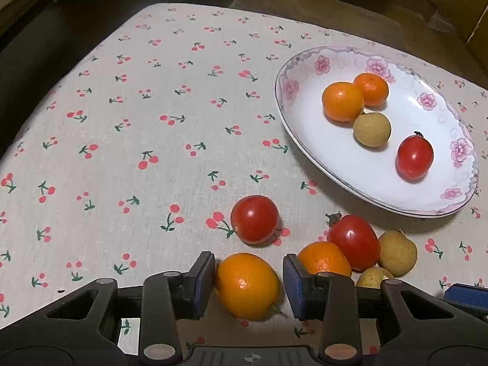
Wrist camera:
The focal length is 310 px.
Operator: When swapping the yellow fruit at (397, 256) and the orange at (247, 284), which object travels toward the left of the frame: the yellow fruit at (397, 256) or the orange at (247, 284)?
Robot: The yellow fruit
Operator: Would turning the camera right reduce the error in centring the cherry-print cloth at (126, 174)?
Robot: No
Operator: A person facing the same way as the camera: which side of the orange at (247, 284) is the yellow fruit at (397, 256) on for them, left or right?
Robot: Right
